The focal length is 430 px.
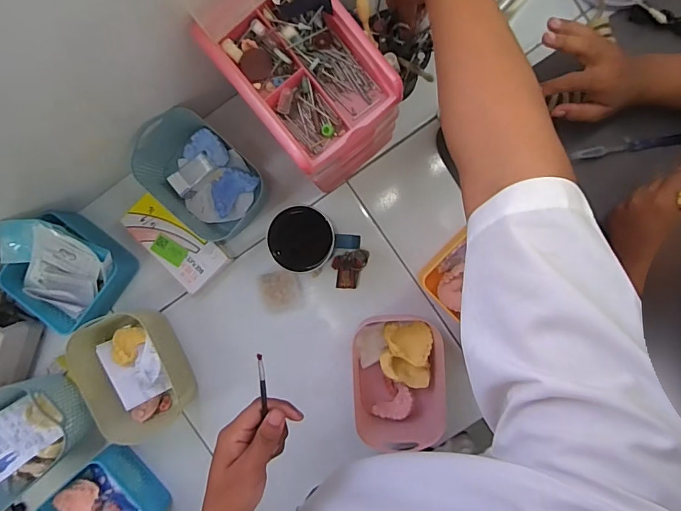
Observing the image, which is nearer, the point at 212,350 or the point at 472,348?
the point at 472,348

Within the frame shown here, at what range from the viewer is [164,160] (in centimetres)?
60.9

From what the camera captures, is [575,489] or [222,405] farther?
[222,405]

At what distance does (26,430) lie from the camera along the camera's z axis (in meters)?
0.590

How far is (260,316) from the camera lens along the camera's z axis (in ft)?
2.072

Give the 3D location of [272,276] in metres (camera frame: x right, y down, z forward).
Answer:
(-0.099, 0.031, 0.623)

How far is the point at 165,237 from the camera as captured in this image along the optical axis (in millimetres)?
612

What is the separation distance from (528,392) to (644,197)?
40.8 centimetres

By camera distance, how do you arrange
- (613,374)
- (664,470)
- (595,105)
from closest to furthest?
(664,470) → (613,374) → (595,105)

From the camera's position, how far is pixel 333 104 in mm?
442

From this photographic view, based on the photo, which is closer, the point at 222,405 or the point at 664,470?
the point at 664,470

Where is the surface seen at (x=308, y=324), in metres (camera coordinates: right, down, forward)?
(-0.048, 0.101, 0.631)

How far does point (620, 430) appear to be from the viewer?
0.216 meters

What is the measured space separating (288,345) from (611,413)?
46.7cm

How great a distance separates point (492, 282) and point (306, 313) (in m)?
0.374

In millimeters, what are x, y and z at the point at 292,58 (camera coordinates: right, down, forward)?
(-49, -198, 430)

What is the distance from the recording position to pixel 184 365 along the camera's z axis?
62.4 centimetres

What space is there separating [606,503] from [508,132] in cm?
23.1

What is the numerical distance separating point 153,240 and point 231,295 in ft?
0.438

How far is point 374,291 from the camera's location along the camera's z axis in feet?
2.061

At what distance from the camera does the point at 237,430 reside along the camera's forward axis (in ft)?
1.348

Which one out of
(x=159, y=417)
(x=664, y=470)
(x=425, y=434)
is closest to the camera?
(x=664, y=470)

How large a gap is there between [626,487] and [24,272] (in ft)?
2.342
